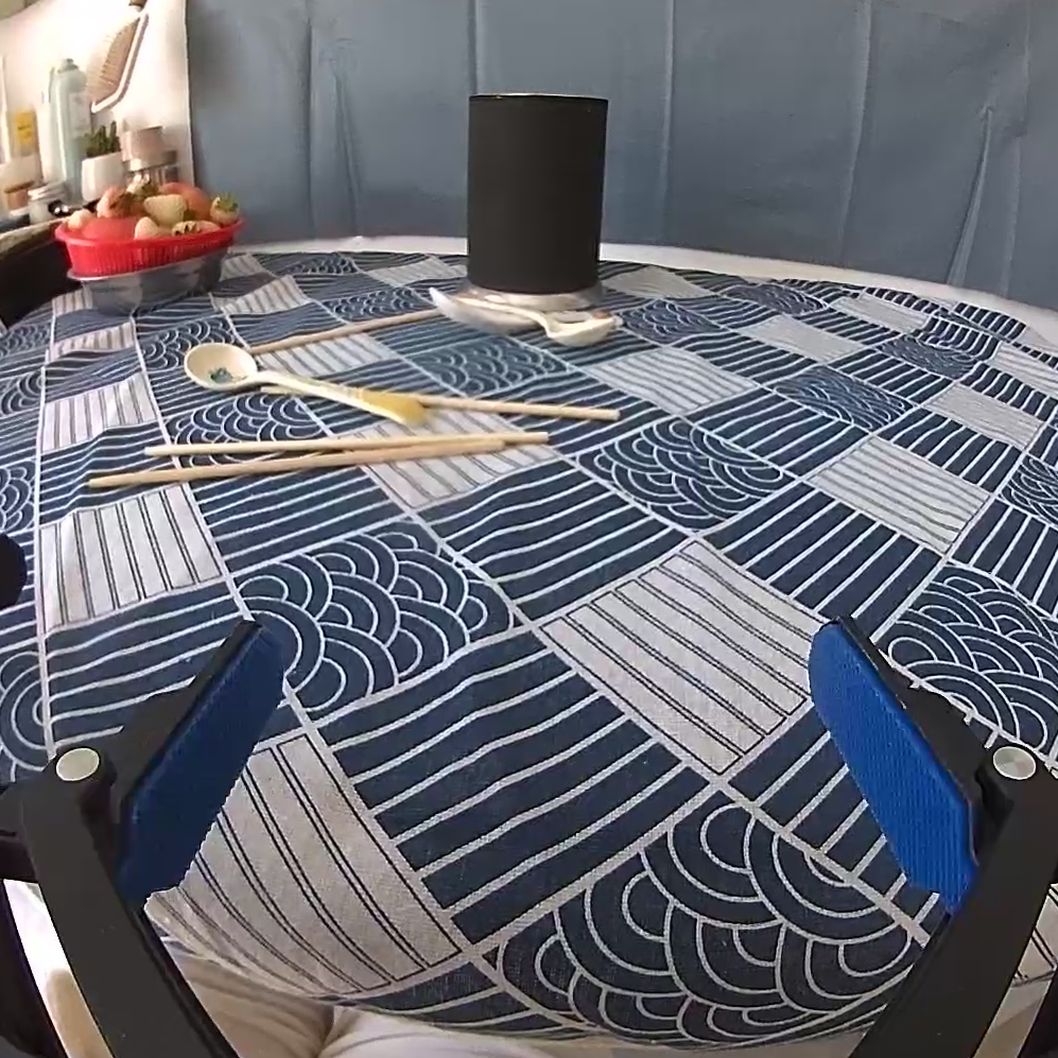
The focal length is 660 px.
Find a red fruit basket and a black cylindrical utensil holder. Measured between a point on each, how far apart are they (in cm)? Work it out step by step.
Red fruit basket: pixel (100, 252), depth ≈ 42.1 cm
Black cylindrical utensil holder: pixel (536, 151), depth ≈ 42.4 cm
Difference across the image ≈ 35.1 cm
Depth difference = 42.4 − 42.1 = 0.3 cm
Distance = √(difference across the image² + depth difference²) = √(35.1² + 0.3²) = 35.1 cm
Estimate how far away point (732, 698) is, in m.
0.166
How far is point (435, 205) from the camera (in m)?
0.680
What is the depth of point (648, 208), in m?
0.649
